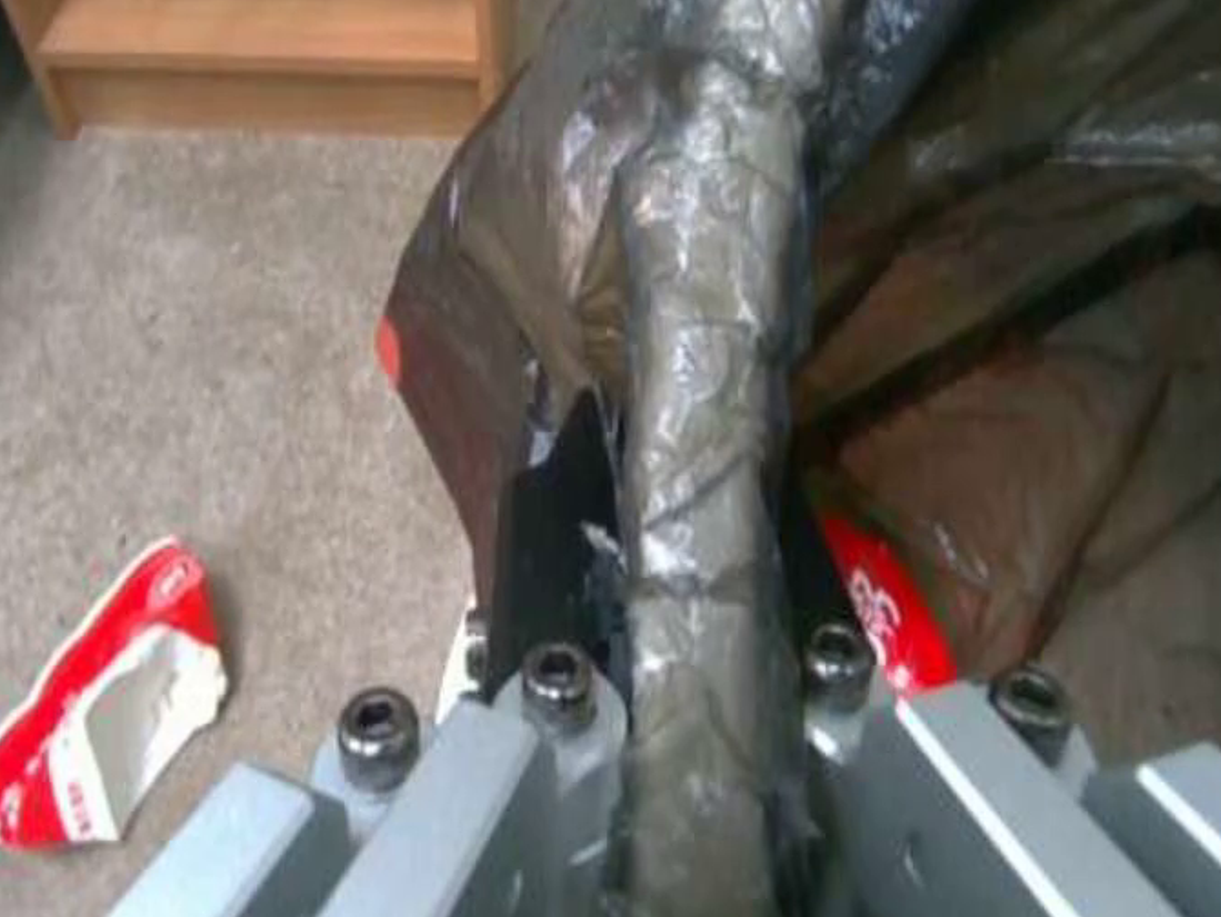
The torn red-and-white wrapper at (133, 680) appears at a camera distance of 48.6 centimetres.
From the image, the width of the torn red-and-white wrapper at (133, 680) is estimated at 8.7 centimetres.
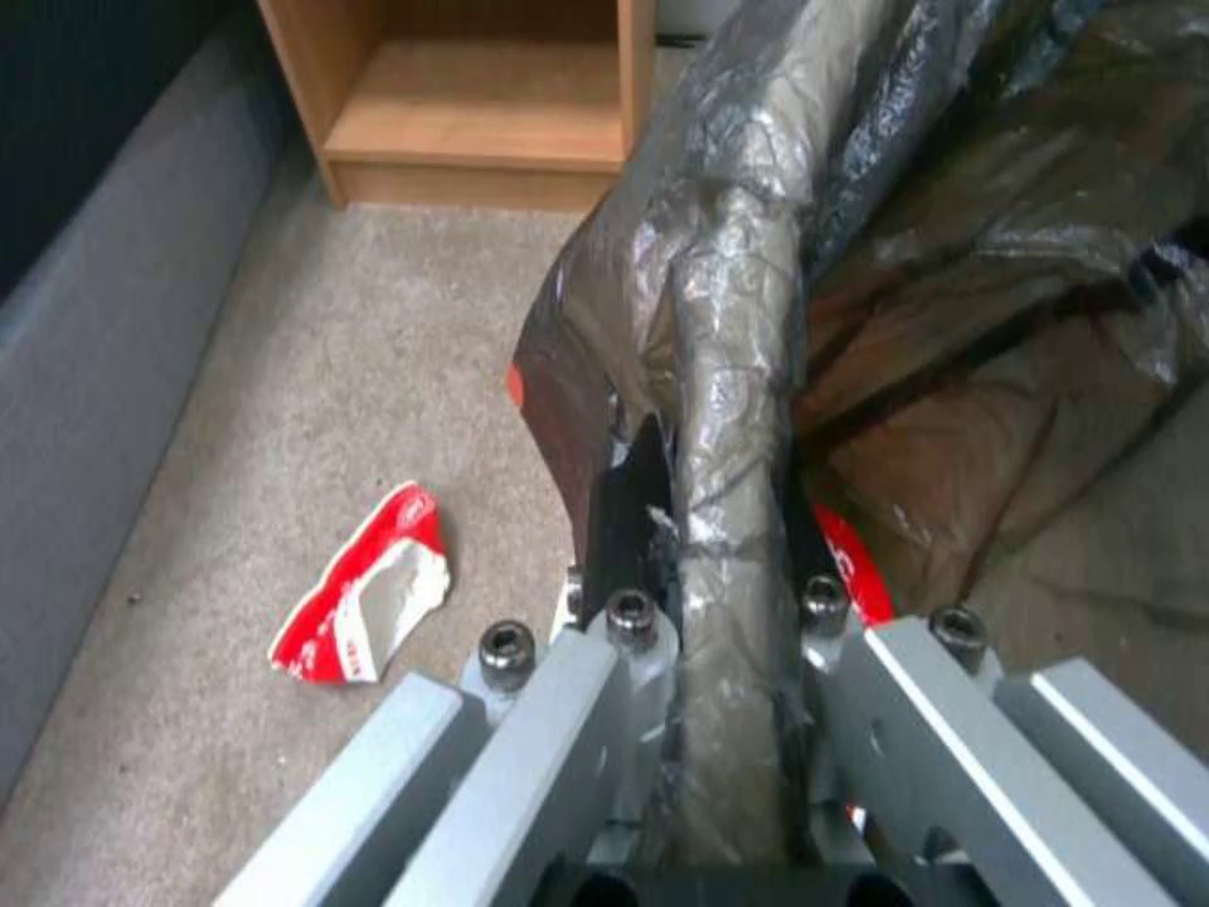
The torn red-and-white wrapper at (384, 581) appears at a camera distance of 49.8 centimetres.
